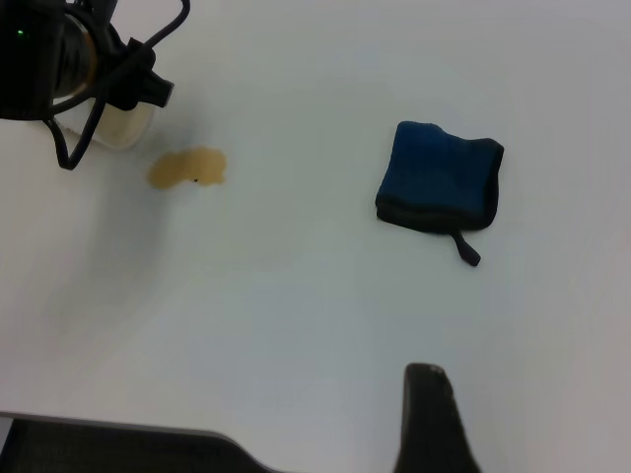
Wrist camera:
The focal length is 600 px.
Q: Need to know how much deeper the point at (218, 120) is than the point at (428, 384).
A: 51.9 cm.
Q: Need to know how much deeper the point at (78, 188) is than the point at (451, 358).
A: 11.7 cm.
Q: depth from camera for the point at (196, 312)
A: 51.2 cm.
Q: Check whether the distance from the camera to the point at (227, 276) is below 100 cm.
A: Yes.
